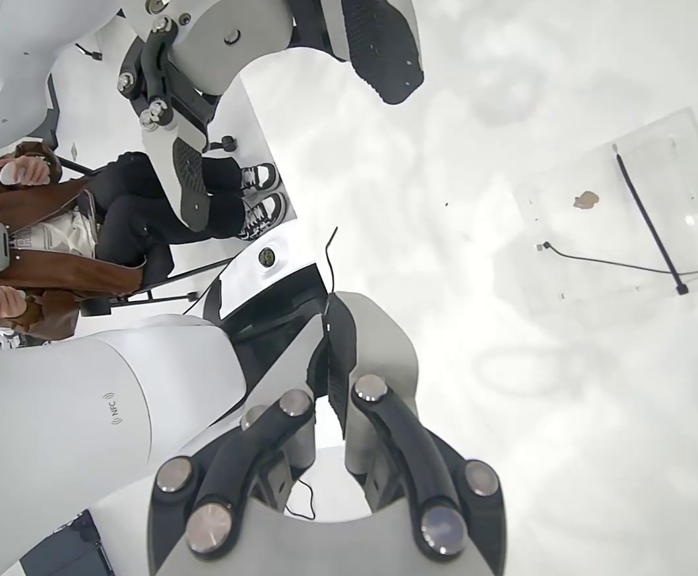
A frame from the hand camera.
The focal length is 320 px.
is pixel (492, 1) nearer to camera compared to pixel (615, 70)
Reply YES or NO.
NO

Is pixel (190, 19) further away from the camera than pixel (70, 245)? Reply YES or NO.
NO

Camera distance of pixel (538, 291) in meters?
approximately 0.239 metres

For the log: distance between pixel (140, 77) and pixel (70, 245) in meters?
approximately 1.114 metres

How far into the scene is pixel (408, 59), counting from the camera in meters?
approximately 0.114 metres

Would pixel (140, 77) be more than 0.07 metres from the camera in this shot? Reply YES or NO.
YES

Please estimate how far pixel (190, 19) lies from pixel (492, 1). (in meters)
approximately 0.218 metres

